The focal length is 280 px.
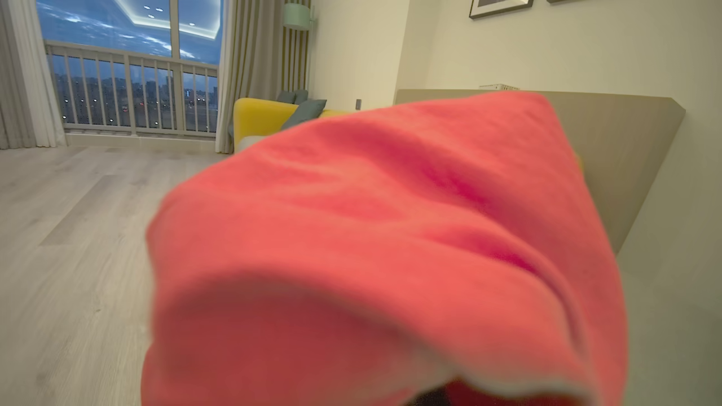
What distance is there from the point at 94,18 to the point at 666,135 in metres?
4.488

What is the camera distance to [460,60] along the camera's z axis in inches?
77.44

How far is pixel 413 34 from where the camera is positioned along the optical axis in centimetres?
212.4

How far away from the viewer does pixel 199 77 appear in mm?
3398

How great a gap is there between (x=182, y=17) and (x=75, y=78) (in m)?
1.289

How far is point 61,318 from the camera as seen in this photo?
814mm

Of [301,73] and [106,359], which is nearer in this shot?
[106,359]

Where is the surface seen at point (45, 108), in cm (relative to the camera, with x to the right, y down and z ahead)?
(-300.7, -91.1, 254.3)

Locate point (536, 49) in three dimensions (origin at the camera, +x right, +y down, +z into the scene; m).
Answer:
(0.973, -0.851, 1.524)

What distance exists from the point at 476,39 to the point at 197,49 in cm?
318.0

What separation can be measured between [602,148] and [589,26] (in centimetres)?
75.8

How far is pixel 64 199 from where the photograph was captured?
160.8 centimetres

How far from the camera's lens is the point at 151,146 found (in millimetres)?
3137

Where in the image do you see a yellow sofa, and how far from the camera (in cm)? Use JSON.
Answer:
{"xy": [265, 115], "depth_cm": 274.1}

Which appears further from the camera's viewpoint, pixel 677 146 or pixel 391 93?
pixel 391 93

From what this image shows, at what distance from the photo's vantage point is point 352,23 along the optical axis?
2.715 metres

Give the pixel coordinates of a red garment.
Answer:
[384,242]

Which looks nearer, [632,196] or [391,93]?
[632,196]

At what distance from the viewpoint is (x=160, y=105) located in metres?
3.284
